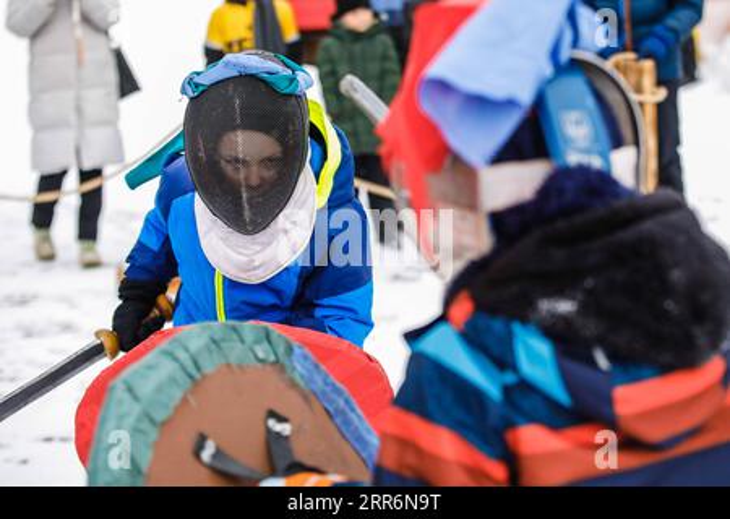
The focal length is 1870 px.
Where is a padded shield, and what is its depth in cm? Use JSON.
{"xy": [224, 411], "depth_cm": 295.1}
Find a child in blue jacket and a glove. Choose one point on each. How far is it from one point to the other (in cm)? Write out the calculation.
Child in blue jacket: pixel (253, 211), depth: about 392.0 cm
Glove: pixel (137, 312), depth: about 414.9 cm
Gap in the image plane: about 34.8 cm
Depth gap = 414.9 - 392.0 = 22.9 cm
Total distance = sqrt(gap in the image plane^2 + depth gap^2) = sqrt(34.8^2 + 22.9^2) = 41.7 cm
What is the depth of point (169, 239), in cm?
415.2
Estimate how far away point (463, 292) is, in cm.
271.0
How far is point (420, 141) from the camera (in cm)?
272.6
